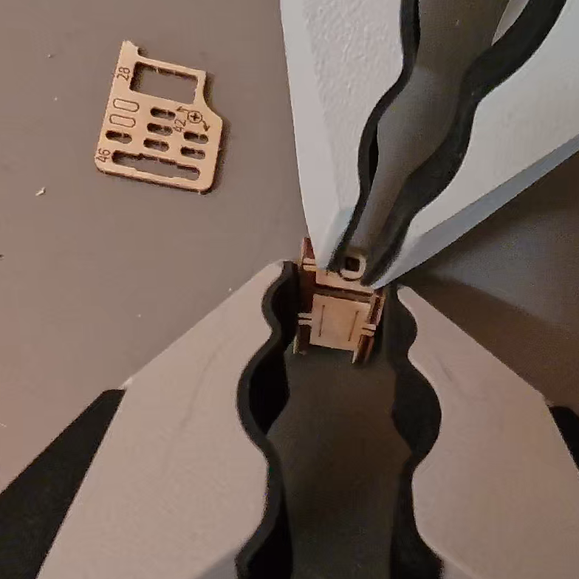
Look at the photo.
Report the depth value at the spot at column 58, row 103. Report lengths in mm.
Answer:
161 millimeters
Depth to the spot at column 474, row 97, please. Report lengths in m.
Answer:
0.098 meters
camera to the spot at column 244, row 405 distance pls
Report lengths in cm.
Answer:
9.3 centimeters
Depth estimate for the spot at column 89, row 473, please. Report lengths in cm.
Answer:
8.3 centimeters
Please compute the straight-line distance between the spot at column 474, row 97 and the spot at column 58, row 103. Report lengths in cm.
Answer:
10.9 centimeters
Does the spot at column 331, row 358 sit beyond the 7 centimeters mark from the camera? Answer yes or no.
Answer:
Yes
